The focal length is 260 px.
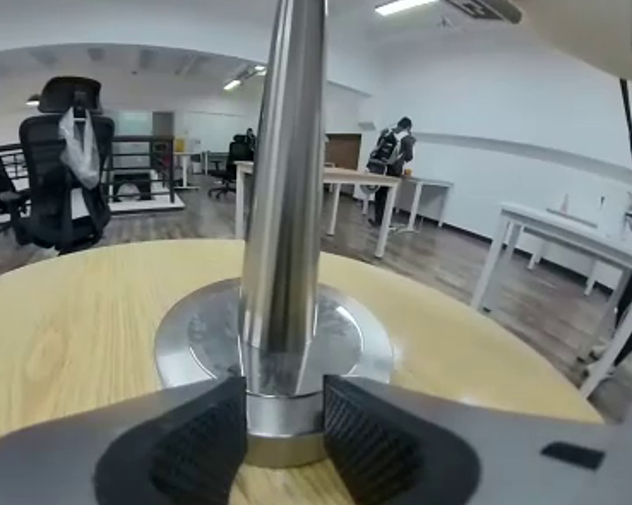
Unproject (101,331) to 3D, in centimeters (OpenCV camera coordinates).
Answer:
(-17.3, 6.6, 16.4)

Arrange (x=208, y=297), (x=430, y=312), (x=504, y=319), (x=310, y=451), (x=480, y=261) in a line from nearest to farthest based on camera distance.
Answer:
(x=310, y=451) < (x=208, y=297) < (x=430, y=312) < (x=504, y=319) < (x=480, y=261)

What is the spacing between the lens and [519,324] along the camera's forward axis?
153.5cm

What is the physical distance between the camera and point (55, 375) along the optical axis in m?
0.12

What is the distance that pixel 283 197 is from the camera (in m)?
0.12

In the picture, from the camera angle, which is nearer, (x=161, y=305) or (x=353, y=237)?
(x=161, y=305)

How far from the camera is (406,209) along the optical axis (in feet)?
14.48

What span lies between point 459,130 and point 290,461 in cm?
447.7

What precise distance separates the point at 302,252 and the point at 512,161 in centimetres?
418.3

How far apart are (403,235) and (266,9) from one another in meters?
3.70

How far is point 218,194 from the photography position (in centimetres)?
452.2

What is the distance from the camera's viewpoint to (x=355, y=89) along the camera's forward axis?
410.3 cm

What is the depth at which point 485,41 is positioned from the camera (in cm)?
282.3

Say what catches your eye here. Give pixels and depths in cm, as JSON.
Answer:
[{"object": "upright pole", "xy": [288, 117], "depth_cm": 10.7}]

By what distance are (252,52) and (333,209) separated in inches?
97.47

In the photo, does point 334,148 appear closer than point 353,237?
No

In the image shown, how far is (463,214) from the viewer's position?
3753 millimetres

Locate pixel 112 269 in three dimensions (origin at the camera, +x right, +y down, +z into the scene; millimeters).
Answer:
(-239, 21, 249)
